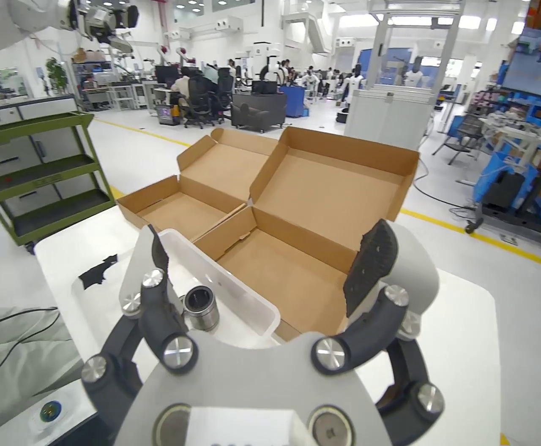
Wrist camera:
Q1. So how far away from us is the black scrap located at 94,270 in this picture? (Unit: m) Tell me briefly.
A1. Maybe 0.34 m.

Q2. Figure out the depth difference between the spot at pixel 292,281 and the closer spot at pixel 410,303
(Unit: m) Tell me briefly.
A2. 0.36 m more distance.

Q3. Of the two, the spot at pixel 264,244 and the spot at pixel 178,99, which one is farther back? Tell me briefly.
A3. That would be the spot at pixel 178,99.

